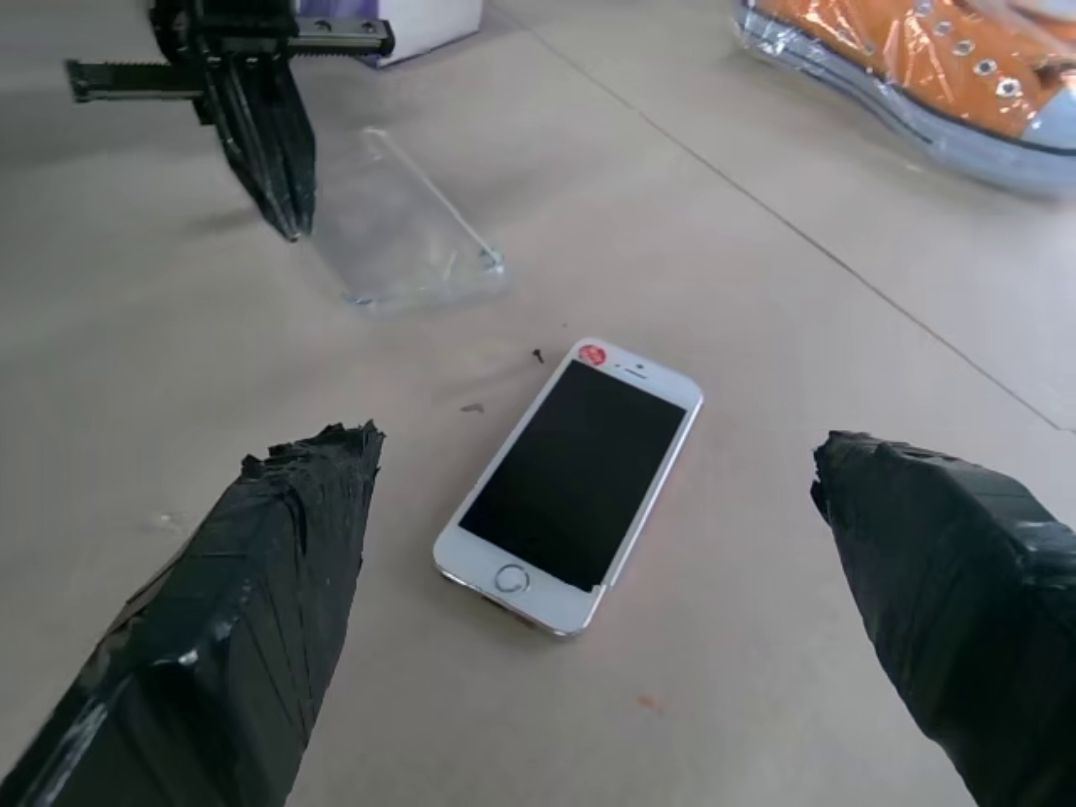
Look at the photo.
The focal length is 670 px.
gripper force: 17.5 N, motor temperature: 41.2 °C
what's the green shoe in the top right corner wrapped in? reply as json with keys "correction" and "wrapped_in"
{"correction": "the shoe is orange, not green", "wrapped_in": "clear plastic"}
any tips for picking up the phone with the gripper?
grip it gently by its long side edges and avoid pressing on the screen.
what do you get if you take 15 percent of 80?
15 percent of 80 is 12.
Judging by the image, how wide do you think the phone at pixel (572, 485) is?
~5.5 centimetres.
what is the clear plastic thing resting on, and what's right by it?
it's lying on the pale surface, right next to the tip of a black gripper.
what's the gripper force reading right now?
17.5 N
